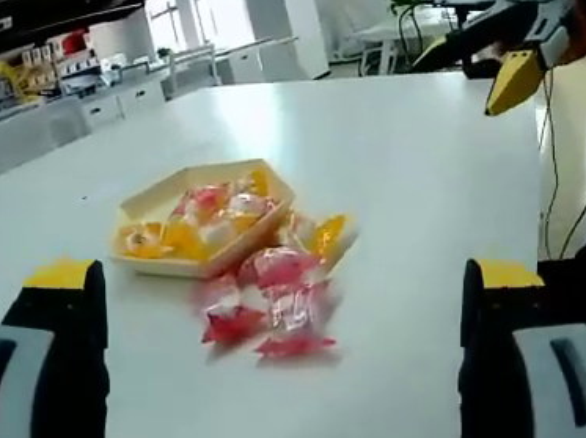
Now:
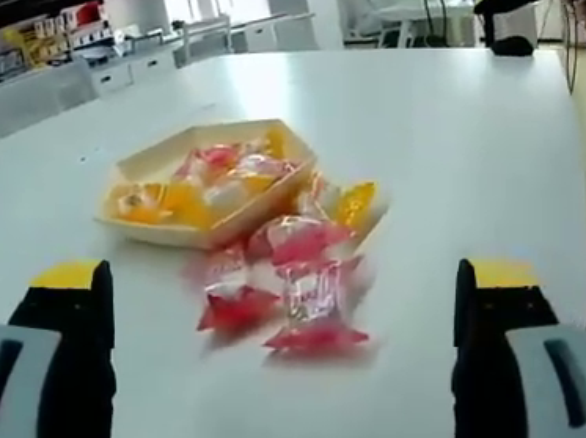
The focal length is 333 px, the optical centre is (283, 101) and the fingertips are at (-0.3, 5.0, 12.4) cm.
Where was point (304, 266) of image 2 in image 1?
[283, 288]
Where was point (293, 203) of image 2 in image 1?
[274, 236]
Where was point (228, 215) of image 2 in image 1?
[221, 249]
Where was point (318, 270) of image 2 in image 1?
[294, 291]
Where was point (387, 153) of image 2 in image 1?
[362, 182]
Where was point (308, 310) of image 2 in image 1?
[286, 322]
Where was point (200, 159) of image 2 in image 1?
[193, 199]
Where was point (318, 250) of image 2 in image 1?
[295, 275]
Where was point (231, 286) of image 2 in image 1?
[227, 306]
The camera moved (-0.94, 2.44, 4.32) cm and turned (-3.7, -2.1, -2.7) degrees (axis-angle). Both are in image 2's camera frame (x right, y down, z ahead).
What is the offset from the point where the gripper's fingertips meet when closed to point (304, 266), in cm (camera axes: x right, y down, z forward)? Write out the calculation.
Same point in image 1: (283, 288)
Lens distortion: too large to triangulate
Depth by eye ≈ 16.6 cm
Right of the camera ≈ 1.1 cm
Down from the camera ≈ 9.0 cm
From the fingertips = (right, down, depth) − fingertips = (1.1, 9.0, 16.6) − (-0.3, 5.0, 12.4) = (1.4, 4.0, 4.2) cm
Between the fingers? no
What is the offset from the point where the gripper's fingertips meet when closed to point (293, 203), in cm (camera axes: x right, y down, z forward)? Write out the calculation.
Same point in image 1: (274, 236)
Lens distortion: too large to triangulate
Depth by eye ≈ 24.2 cm
Right of the camera ≈ 0.7 cm
Down from the camera ≈ 7.6 cm
From the fingertips = (right, down, depth) − fingertips = (0.7, 7.6, 24.2) − (-0.3, 5.0, 12.4) = (1.0, 2.6, 11.8) cm
Between the fingers? no
